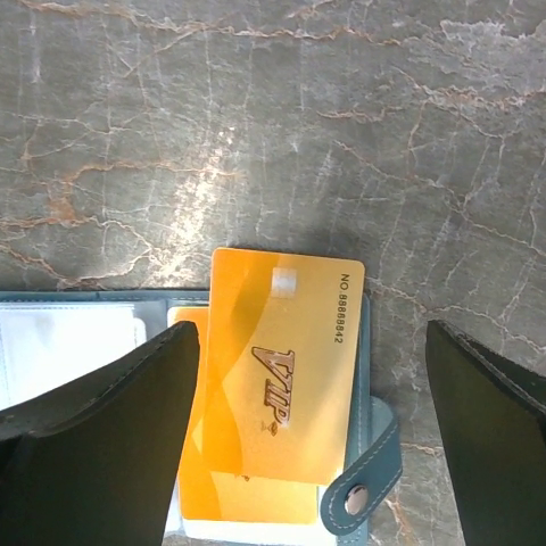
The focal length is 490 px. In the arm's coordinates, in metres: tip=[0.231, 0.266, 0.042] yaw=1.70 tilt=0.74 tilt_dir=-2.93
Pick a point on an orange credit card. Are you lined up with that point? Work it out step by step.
Orange credit card: at (287, 296)
Where the gripper would land if lowered straight down: (318, 313)
Error right in the image ≈ -0.011 m
Error up in the image ≈ 0.007 m
Image right, in the arm's axes = (cos(yaw), sin(yaw)) = (cos(1.70), sin(1.70)) = (-0.129, 0.992)
Image up, in the arm's axes = (-sin(yaw), cos(yaw)) = (-0.992, -0.129)
Move = error right × image right + error up × image up = -0.011 × (-0.129, 0.992) + 0.007 × (-0.992, -0.129) = (-0.006, -0.012) m
Goal = tip + move = (0.231, 0.266) + (-0.006, -0.012) = (0.225, 0.254) m
Length of the move = √((-0.006)² + (-0.012)²) = 0.013 m
Lined up (within 0.02 m)? 0.013 < 0.02, so yes
